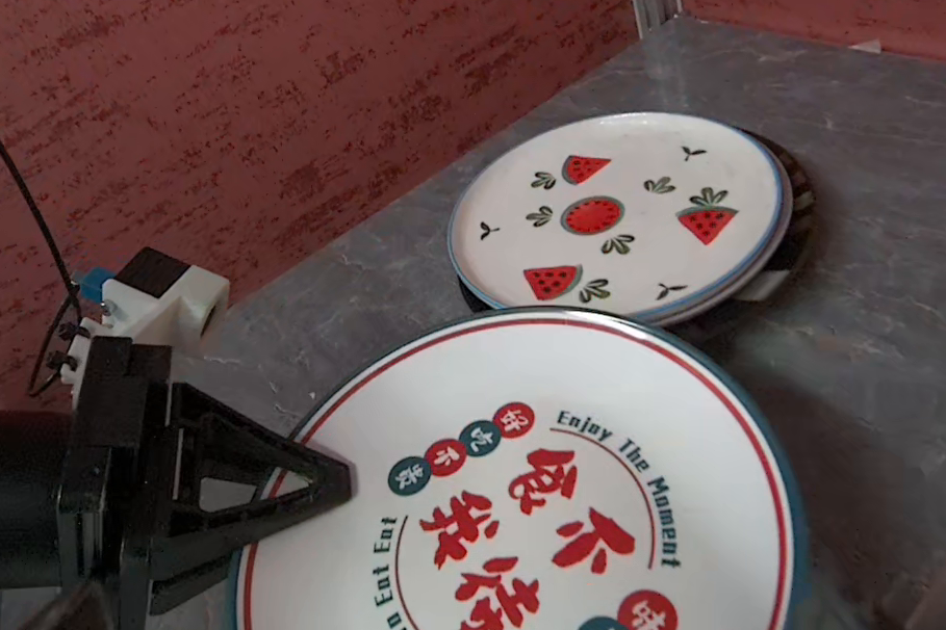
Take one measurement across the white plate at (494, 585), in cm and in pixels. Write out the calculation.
True span ≈ 19.3 cm
Edge pixels: (234, 585), (797, 585)
Apparent span = 797 - 234 = 563 px
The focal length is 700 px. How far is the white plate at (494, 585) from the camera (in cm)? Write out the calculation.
Depth = focal length × true span / apparent span = 700 × 19.3 / 563 = 24.0 cm
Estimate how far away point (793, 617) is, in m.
0.195
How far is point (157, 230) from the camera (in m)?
0.601
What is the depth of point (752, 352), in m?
0.374
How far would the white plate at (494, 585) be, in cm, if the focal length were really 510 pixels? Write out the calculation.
Depth = focal length × true span / apparent span = 510 × 19.3 / 563 = 17.5 cm
